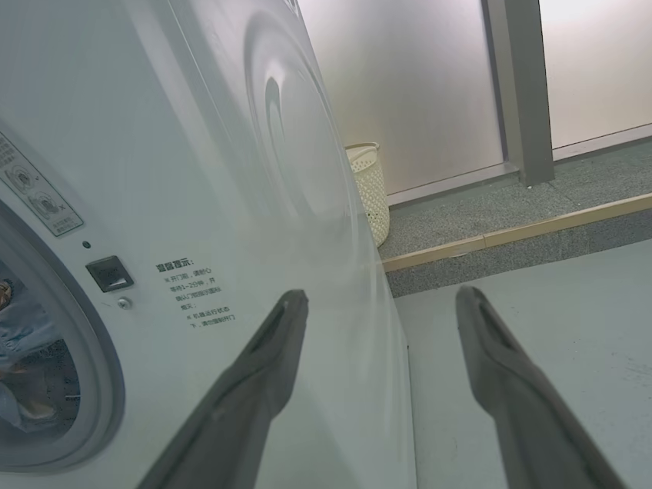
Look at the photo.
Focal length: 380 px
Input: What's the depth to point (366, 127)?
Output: about 1131 mm
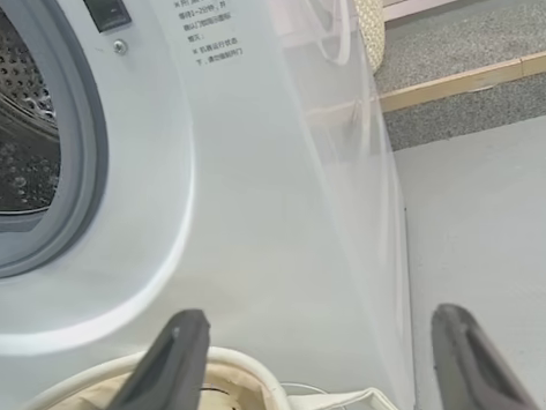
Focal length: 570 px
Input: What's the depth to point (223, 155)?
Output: about 381 mm
